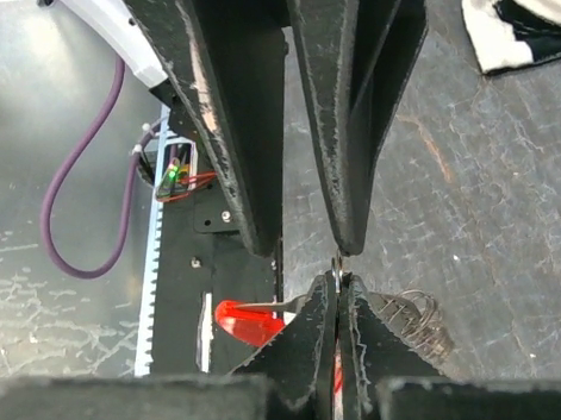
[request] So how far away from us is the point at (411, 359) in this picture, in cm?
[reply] Approximately 8.3 cm.
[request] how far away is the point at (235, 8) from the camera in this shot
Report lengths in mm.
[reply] It's roughly 143 mm from the lens.
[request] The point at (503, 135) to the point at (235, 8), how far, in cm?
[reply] Estimated: 42.4 cm.
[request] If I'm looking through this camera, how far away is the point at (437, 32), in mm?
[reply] That's 566 mm.
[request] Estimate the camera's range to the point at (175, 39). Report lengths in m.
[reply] Maybe 0.127 m.
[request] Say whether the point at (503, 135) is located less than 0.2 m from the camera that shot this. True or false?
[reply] False
